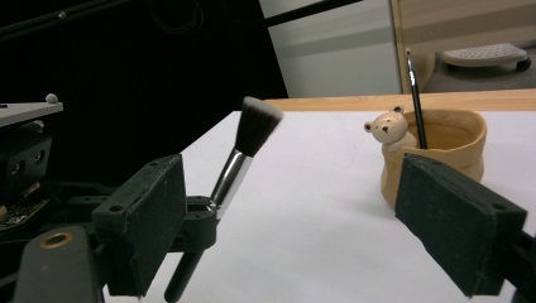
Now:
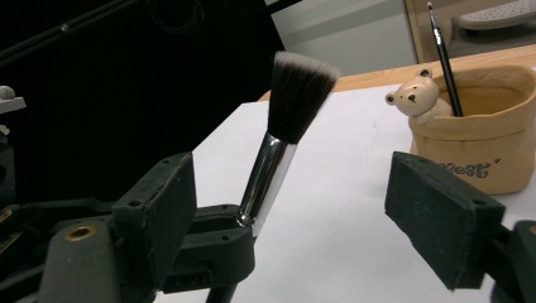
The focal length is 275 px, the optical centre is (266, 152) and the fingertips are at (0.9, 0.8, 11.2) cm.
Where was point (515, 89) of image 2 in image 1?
[468, 130]
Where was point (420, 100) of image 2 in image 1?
[391, 131]
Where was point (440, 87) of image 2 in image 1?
[410, 122]
